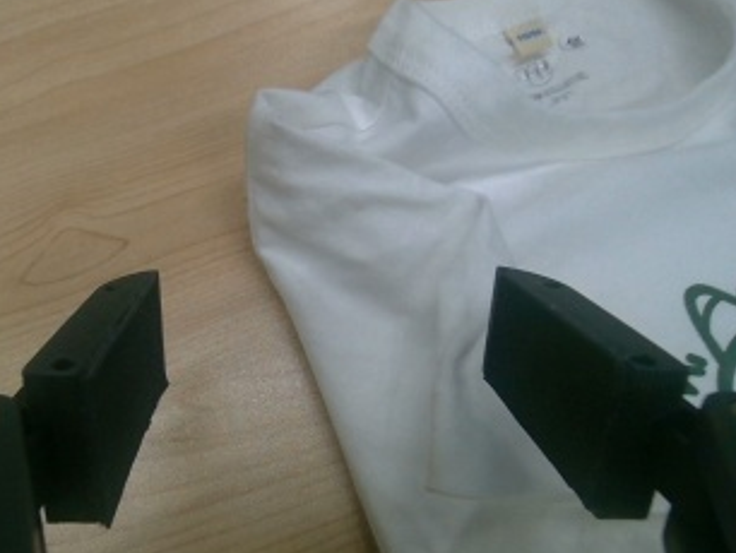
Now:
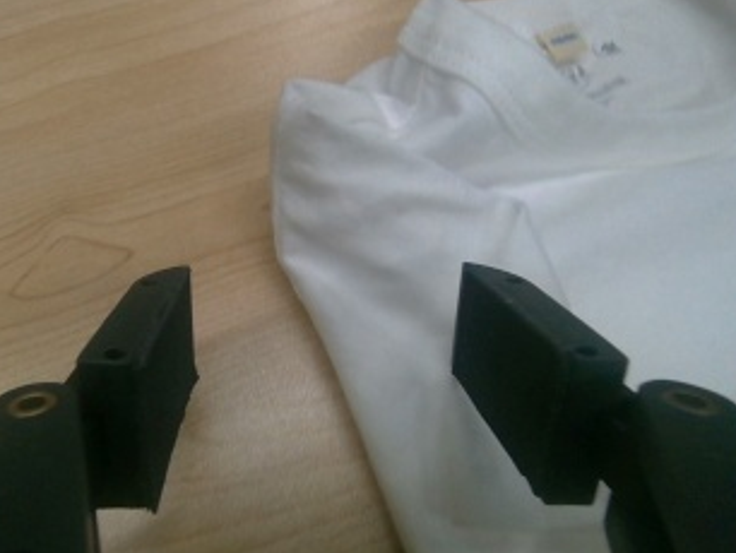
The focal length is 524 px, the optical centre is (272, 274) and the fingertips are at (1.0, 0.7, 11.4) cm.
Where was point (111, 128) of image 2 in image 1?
[107, 127]
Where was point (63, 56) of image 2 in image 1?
[62, 58]
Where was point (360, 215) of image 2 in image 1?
[322, 213]
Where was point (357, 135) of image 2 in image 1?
[315, 143]
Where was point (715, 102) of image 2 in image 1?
[670, 97]
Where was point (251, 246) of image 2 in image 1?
[233, 235]
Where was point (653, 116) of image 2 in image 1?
[605, 115]
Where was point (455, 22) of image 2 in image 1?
[418, 33]
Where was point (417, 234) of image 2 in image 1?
[375, 228]
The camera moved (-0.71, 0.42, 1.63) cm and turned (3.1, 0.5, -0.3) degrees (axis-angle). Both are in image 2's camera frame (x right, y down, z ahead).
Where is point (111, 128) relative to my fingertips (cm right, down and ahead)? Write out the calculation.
Match in image 1: (107, 127)
Lens distortion: small
Without the rotation = (107, 127) rotated by (-3.1, -0.5, 0.3) degrees = (105, 156)
Disparity in y = 156 - 128 = 28 px
Pixels from centre = 156 - 274 = -118 px
Depth = (focal length · move down - pixels from centre · move ahead) / disparity = (524 · 0.42 - (-118) · 1.63) / 28 = (220.08 - (-192.34)) / 28 = 412.42 / 28 = 14.7 cm
Right of the camera = (x - centre x) · depth / focal length = (111 - 272) · 14.7 / 524 = -4.5 cm
Down from the camera = (y - centre y) · depth / focal length = (128 - 274) · 14.7 / 524 = -4.1 cm
From the fingertips = (right, down, depth) - fingertips = (-4.5, -4.1, 14.7) - (1.0, 0.7, 11.4) = (-5.5, -4.8, 3.3) cm
Would the fingertips close on that exact spot? no
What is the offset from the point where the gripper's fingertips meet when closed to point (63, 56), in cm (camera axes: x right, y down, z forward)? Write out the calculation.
Match in image 1: (62, 58)
Lens distortion: small
Without the rotation = (62, 58) rotated by (-3.1, -0.5, 0.3) degrees = (62, 89)
Disparity in y = 89 - 56 = 33 px
Pixels from centre = 89 - 274 = -185 px
Depth = (focal length · move down - pixels from centre · move ahead) / disparity = (524 · 0.42 - (-185) · 1.63) / 33 = (220.08 - (-301.55)) / 33 = 521.63 / 33 = 15.8 cm
Right of the camera = (x - centre x) · depth / focal length = (63 - 272) · 15.8 / 524 = -6.3 cm
Down from the camera = (y - centre y) · depth / focal length = (56 - 274) · 15.8 / 524 = -6.6 cm
From the fingertips = (right, down, depth) - fingertips = (-6.3, -6.6, 15.8) - (1.0, 0.7, 11.4) = (-7.3, -7.3, 4.4) cm
Would the fingertips close on that exact spot? no
